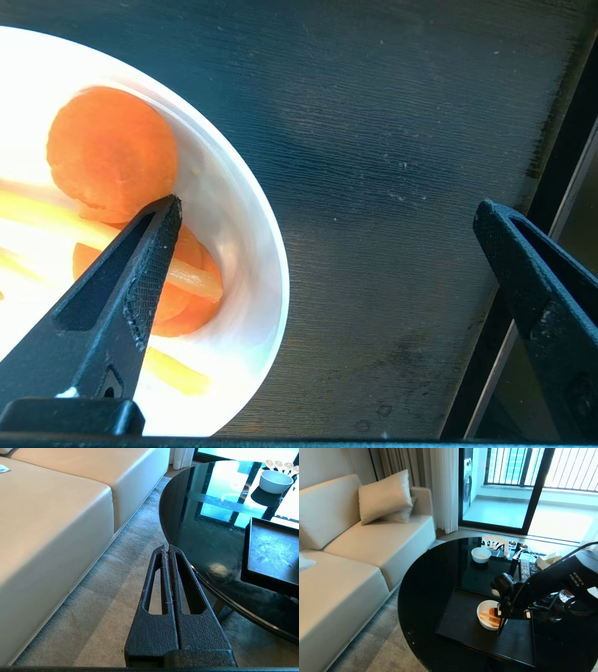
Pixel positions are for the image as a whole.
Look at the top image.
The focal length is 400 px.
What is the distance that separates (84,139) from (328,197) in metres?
0.077

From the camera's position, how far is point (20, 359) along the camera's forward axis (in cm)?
6.6

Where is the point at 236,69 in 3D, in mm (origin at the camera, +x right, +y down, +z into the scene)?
(-19, -47, 122)

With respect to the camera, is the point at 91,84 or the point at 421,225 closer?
the point at 91,84

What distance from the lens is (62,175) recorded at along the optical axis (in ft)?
0.384

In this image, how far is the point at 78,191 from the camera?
0.119 m

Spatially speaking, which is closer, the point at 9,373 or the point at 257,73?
the point at 9,373

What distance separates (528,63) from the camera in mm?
131

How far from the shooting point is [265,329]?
108 mm

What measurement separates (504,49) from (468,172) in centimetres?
4.1

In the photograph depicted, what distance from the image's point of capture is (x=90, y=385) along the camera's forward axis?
66mm

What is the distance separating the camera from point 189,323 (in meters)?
0.134

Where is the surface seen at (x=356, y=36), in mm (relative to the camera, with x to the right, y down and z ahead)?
(18, -57, 122)

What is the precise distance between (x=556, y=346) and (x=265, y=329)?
0.068 m

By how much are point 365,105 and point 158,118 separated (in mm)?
64

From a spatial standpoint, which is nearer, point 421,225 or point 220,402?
point 220,402

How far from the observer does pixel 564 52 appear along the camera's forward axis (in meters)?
0.132
